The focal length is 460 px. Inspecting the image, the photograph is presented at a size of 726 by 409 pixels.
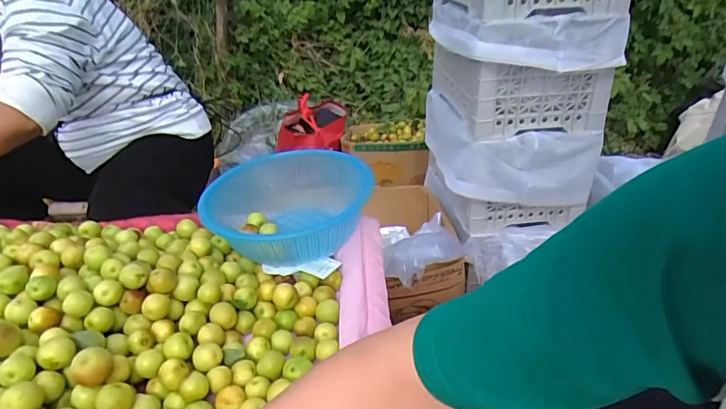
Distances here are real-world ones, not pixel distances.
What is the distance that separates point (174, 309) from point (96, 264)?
0.127 metres

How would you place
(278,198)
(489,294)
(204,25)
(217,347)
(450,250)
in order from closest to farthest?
(489,294) < (217,347) < (278,198) < (450,250) < (204,25)

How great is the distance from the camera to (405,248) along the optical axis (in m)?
0.987

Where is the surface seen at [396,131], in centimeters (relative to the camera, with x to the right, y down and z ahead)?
(14.8, -32.3, 203.8)

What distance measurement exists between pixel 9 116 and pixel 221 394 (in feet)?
2.374

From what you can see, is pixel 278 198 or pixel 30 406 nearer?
pixel 30 406

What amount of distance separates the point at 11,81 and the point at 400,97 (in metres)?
1.702

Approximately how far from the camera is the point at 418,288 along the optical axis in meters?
1.058

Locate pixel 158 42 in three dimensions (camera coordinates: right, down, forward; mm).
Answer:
(-923, -730, 2085)

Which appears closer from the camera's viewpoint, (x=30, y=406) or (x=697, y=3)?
(x=30, y=406)

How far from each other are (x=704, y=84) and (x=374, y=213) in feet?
5.730

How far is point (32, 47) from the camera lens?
88.1cm

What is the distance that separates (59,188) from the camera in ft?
4.090

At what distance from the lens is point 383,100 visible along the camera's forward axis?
2363mm

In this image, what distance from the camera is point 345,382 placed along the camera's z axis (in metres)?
0.313

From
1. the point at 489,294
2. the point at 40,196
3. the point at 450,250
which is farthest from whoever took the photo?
the point at 40,196

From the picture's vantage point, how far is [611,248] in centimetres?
23.6

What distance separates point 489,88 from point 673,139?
1.433 m

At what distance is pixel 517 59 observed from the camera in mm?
929

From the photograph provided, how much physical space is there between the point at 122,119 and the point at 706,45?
8.546ft

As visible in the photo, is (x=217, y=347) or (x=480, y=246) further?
(x=480, y=246)

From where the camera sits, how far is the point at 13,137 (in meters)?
0.917

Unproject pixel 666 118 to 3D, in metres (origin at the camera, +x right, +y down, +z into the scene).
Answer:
(1.393, -0.395, 2.119)
